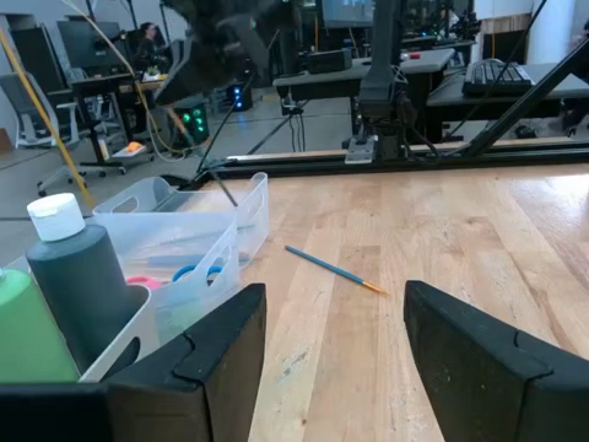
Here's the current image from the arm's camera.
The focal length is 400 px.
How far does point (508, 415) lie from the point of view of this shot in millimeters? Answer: 61 mm
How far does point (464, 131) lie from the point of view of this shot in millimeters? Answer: 1022 mm
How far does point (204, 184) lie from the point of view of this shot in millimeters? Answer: 790 mm
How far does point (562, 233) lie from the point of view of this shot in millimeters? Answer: 461 mm
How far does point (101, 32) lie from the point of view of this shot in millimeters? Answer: 3477 mm
